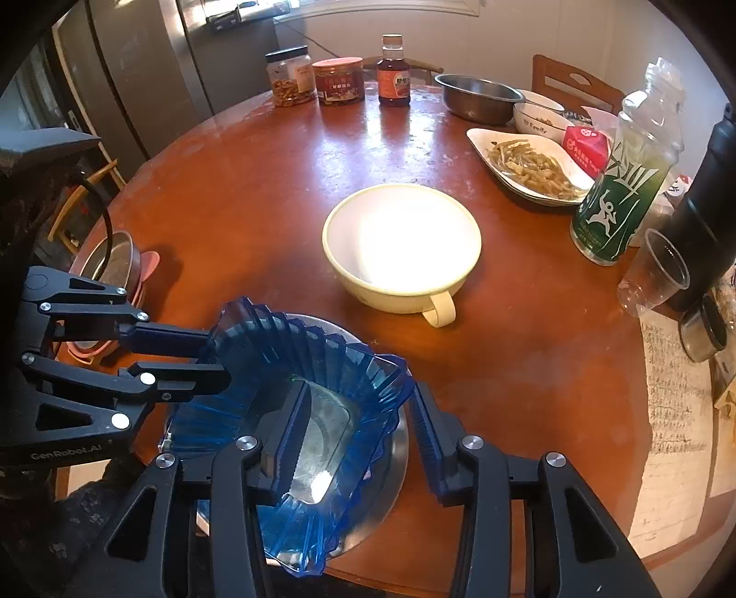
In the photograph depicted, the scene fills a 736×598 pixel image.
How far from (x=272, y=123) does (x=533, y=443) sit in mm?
609

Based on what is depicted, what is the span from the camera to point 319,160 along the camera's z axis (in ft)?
1.09

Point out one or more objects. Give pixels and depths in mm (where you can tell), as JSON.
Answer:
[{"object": "blue fluted plastic dish", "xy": [285, 350], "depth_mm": 168}, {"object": "green bottle", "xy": [617, 184]}, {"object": "shallow steel plate", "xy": [387, 469], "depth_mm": 122}, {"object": "steel bowl", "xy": [479, 97], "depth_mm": 326}, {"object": "plastic cup", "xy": [653, 276]}, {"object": "food dish", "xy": [529, 166], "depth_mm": 280}]

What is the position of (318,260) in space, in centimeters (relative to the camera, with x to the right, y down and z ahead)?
(-3.9, -4.7, 24.4)

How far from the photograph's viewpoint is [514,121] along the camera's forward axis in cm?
33.0

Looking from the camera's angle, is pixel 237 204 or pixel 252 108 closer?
pixel 237 204

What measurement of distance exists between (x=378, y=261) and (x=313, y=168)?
0.19 meters

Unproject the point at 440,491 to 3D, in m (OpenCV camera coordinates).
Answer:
(0.022, 0.050, 0.067)

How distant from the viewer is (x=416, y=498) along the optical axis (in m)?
0.15

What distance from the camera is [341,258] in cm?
19.7

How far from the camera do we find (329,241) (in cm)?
19.3

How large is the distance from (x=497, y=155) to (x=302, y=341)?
0.33 meters

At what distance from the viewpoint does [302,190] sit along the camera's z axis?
0.30 m

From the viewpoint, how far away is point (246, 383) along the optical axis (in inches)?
6.50

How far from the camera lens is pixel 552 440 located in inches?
6.01

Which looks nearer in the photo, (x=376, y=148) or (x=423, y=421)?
(x=423, y=421)

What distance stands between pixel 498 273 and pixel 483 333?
0.06m
